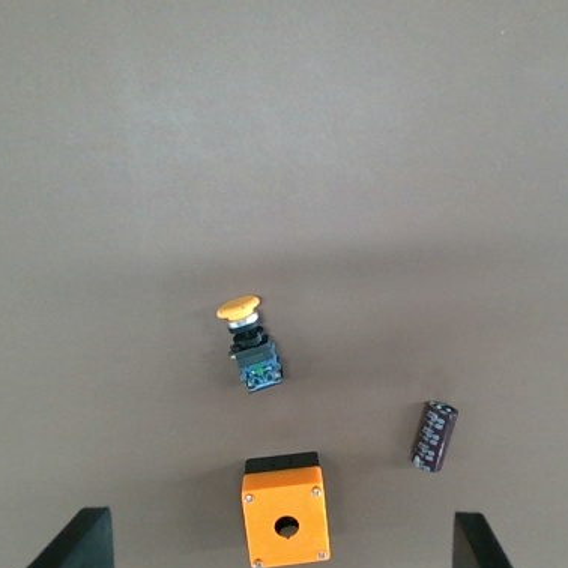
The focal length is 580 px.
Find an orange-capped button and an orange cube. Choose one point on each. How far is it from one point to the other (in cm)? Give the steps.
Orange-capped button: pixel (250, 346), depth ≈ 51.2 cm
Orange cube: pixel (284, 511), depth ≈ 51.0 cm
Gap across the image ≈ 14.8 cm
Depth gap = 51.2 - 51.0 = 0.2 cm
Straight-line distance = sqrt(gap across the image^2 + depth gap^2) = sqrt(14.8^2 + 0.2^2) = 14.8 cm
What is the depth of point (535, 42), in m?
0.496
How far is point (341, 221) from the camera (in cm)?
51.8
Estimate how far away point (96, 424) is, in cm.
54.2
